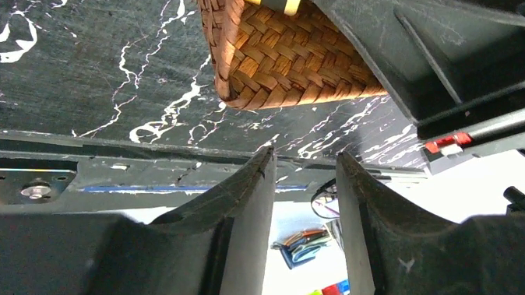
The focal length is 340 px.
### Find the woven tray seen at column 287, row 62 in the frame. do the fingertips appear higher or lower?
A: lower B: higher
A: lower

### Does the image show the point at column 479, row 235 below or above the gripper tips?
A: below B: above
A: below

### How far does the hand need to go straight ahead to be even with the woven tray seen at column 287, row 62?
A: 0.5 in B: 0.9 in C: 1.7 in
C: 1.7 in

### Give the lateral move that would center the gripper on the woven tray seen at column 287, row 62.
Left: 0.3 in.

